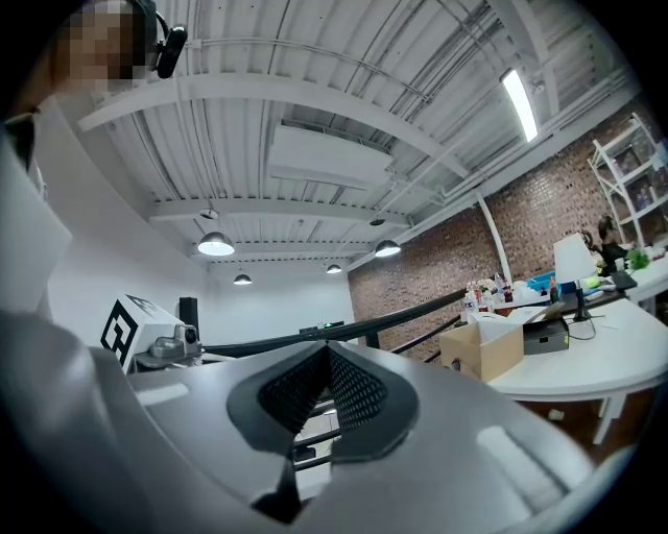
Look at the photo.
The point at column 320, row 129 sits 4.6 feet from the camera.
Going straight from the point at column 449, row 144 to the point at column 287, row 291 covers 19.8 feet.
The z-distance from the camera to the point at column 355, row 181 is 6.9 feet.
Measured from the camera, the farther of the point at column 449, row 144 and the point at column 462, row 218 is the point at column 462, row 218.
